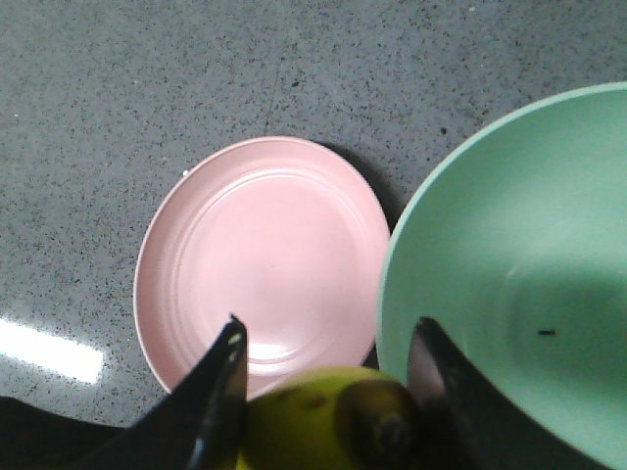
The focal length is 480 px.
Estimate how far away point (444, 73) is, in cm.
33.7
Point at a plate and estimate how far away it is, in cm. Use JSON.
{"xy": [270, 235], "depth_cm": 34.7}
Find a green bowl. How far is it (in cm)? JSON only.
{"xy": [507, 252], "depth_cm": 26.7}
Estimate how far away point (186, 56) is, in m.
0.438
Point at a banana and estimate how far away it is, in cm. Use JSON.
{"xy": [338, 416], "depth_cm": 8.6}
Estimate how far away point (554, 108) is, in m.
0.212
